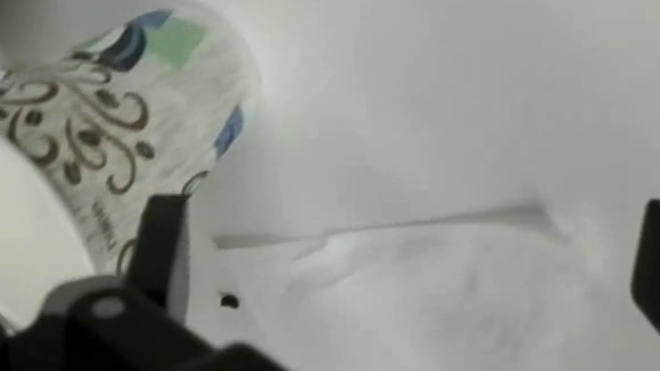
Q: Need depth of the spot at pixel x=530, y=340 from the camera. Tell me briefly.
A: From where the picture was taken, the spot at pixel x=530, y=340 is about 32.6 cm away.
Q: Is the camera more than 30 cm away from the spot at pixel x=356, y=307?
A: Yes.
Q: Need depth of the spot at pixel x=542, y=41 from the camera. Tell me briefly.
A: From the lens, the spot at pixel x=542, y=41 is about 25.5 cm away.
